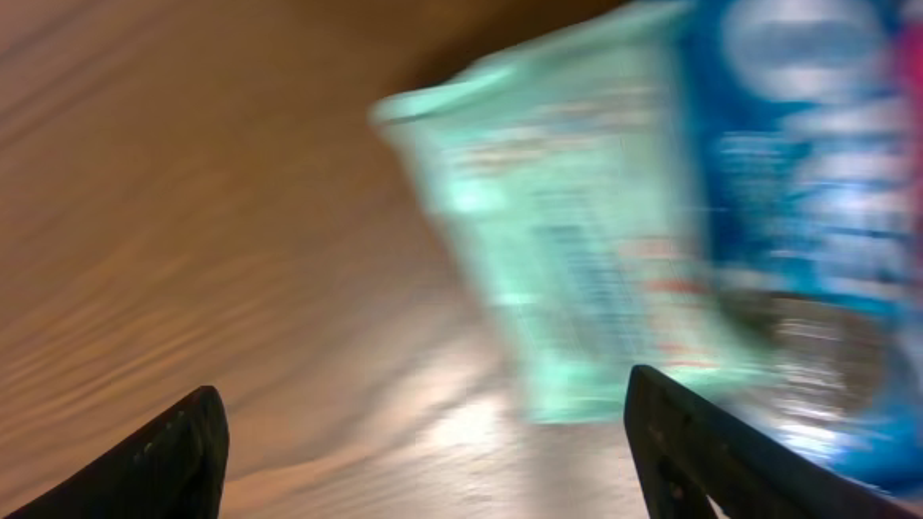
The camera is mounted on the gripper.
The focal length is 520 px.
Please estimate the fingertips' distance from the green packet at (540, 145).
From the end effector fingertips to the green packet at (540, 145) it is 3.4 in.

